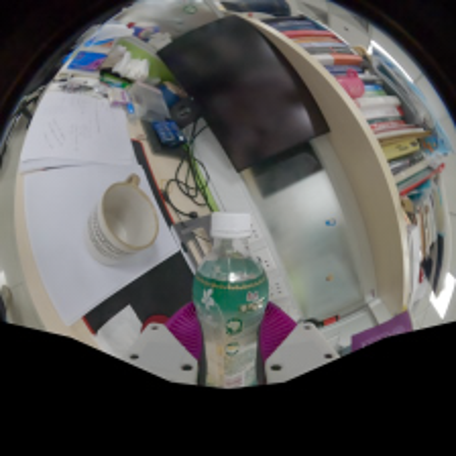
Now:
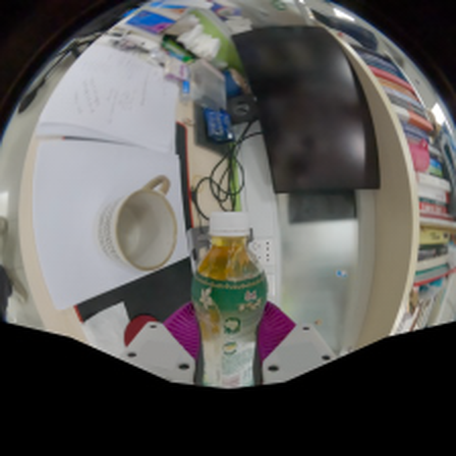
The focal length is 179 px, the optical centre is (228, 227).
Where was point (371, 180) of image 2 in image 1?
[320, 129]
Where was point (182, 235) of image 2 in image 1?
[166, 232]
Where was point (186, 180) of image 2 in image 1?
[154, 185]
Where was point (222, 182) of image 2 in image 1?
[188, 180]
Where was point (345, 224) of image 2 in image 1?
[314, 177]
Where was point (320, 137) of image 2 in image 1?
[260, 108]
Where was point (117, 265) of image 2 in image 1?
[113, 269]
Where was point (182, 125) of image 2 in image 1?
[137, 141]
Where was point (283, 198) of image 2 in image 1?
[248, 174]
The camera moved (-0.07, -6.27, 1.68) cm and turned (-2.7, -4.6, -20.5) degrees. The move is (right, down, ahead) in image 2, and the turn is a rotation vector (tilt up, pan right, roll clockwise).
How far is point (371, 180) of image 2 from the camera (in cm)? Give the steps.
Match in image 1: (320, 129)
Lens distortion: too large to triangulate
Depth ≈ 34.4 cm
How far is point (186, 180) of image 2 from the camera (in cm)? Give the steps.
Match in image 1: (154, 185)
Lens distortion: too large to triangulate
Depth ≈ 37.0 cm
